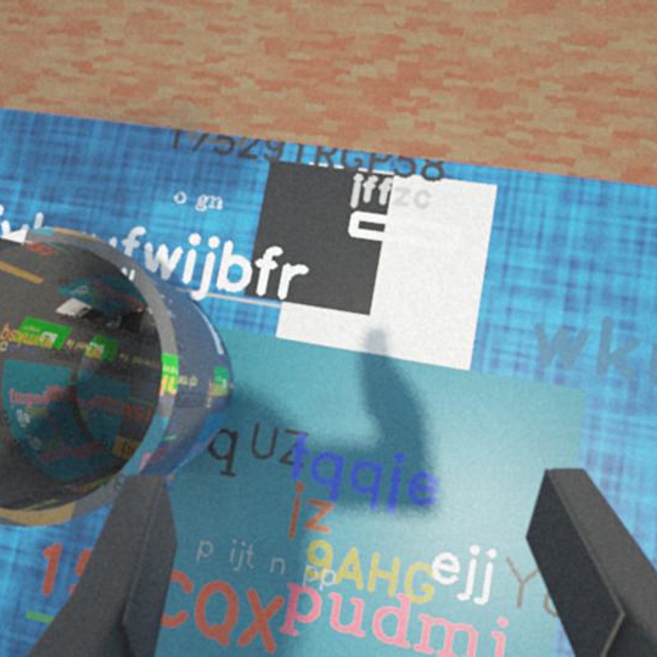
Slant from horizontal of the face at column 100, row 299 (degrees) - 85°
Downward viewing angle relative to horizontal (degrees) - 81°
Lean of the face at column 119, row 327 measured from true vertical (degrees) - 90°
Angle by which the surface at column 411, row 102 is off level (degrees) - 0°
